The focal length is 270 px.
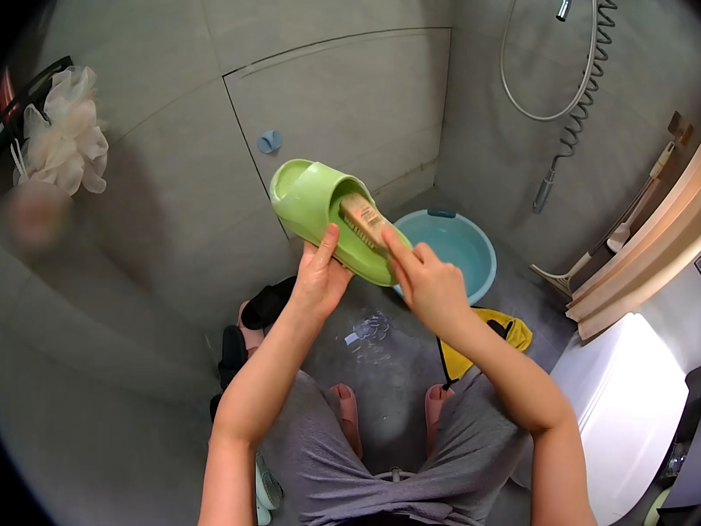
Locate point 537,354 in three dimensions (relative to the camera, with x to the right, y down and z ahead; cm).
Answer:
(61.6, 31.2, 70.0)

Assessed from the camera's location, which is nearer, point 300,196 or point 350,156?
point 300,196

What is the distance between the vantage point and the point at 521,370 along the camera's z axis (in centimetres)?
25.4

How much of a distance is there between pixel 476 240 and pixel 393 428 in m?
0.650

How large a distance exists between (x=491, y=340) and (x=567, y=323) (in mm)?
780

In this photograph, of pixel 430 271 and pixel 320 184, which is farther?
pixel 320 184

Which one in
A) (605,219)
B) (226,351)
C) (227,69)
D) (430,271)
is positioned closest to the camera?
(430,271)

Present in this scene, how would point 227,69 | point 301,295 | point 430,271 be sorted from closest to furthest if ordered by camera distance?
1. point 430,271
2. point 301,295
3. point 227,69

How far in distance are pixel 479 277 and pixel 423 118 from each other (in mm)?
602

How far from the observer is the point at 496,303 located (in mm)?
852

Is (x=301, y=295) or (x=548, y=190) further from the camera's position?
(x=548, y=190)

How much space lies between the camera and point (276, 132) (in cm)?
58.1

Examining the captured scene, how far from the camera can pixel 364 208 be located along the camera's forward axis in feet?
1.214

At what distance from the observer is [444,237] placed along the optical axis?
0.895 metres

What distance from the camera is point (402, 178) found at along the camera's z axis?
3.390 ft

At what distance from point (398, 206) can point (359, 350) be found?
63.9 cm

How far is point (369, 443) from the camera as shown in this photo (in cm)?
64.6

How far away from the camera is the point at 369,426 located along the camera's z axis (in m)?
0.675

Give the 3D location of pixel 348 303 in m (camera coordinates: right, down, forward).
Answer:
(-0.009, 0.146, 0.976)

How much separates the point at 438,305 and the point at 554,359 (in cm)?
75.9

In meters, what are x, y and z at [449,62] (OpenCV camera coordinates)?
(0.326, -0.690, 0.692)

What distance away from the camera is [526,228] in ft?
2.570

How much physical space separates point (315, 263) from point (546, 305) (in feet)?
2.948
